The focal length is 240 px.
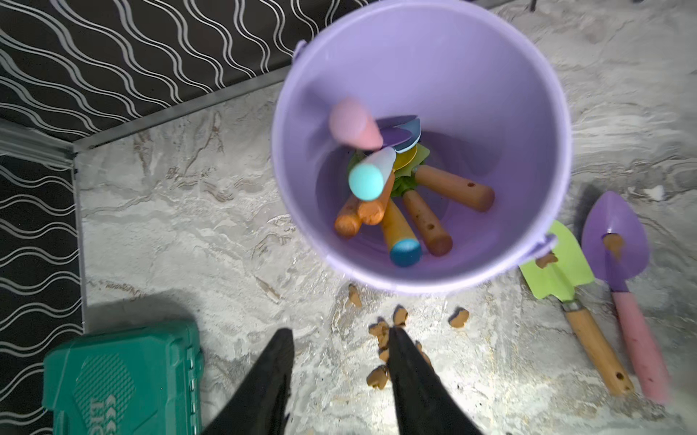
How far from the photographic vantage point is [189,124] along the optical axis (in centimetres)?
40.0

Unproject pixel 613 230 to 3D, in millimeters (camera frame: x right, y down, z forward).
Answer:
(338, 29, 304)

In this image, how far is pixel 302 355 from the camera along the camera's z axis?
32.9cm

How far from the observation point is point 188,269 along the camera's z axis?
0.365 m

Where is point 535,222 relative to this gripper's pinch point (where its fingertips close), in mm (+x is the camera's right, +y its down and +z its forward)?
(124, -41, 62)

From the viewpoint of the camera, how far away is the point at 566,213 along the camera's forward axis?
0.319 metres

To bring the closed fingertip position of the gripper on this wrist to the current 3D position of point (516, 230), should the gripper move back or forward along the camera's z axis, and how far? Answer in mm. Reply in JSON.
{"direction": "forward", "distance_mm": 71}

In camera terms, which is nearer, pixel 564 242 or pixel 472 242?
pixel 472 242

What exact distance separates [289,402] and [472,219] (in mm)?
316

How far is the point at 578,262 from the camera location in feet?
0.988

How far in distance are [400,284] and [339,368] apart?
228 millimetres

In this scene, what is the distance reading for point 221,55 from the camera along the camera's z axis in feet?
1.212

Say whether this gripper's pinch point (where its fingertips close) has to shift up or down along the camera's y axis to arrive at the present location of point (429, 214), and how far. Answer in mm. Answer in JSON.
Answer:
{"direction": "up", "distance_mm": 43}

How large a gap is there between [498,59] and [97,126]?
1.981 feet

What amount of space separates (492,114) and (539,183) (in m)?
0.081

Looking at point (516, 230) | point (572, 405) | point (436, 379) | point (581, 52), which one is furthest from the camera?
point (581, 52)

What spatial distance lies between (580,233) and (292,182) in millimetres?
372

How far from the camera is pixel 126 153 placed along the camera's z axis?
1.332 ft

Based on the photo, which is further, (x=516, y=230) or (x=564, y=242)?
(x=564, y=242)

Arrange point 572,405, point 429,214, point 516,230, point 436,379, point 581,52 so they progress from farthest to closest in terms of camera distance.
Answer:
1. point 581,52
2. point 572,405
3. point 429,214
4. point 516,230
5. point 436,379

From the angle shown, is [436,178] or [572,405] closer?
[436,178]

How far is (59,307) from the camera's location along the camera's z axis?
0.391m

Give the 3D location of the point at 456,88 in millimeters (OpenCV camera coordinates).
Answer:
(110, -106, 235)

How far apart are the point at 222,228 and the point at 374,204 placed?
0.273 m

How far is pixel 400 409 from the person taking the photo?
0.082 meters

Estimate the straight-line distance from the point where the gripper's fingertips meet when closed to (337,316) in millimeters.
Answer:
253

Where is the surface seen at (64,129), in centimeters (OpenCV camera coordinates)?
(-47.9, -12.2, 41.6)
